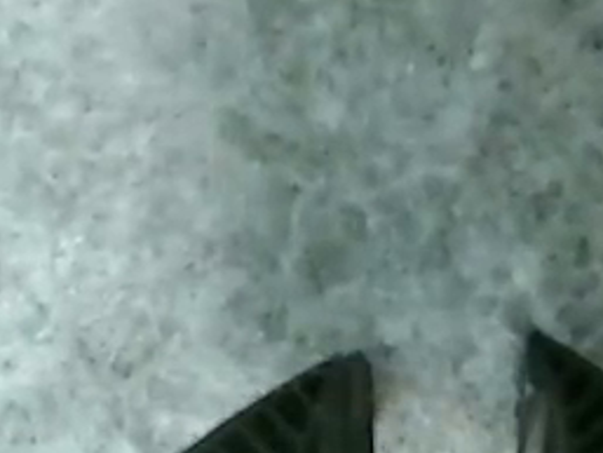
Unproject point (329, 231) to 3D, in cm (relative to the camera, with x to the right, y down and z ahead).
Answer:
(0.4, 0.1, 14.7)

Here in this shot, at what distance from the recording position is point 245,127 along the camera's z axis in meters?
0.14

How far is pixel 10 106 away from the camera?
0.14 meters

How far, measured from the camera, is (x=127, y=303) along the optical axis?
15.3 centimetres

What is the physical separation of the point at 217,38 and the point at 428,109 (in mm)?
29

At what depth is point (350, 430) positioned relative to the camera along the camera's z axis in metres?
0.12

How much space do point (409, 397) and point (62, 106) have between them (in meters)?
0.06

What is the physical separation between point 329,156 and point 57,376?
0.05m

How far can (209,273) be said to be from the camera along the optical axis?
15.0cm

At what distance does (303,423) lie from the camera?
0.403ft

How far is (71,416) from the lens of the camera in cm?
16.0

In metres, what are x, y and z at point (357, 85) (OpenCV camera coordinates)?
(0.007, -0.018, 0.138)

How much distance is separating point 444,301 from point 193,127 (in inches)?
1.65

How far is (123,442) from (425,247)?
0.176ft

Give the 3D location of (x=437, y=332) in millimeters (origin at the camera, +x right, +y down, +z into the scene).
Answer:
(19, 15, 150)

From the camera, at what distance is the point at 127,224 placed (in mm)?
150

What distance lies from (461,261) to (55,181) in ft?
0.18

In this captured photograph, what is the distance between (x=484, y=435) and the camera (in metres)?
0.15
